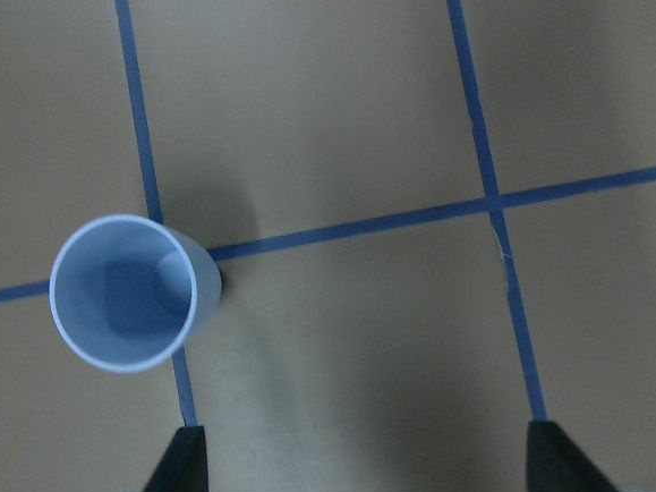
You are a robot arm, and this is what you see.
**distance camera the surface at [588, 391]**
about 377 millimetres

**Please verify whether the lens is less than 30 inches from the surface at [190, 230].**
yes

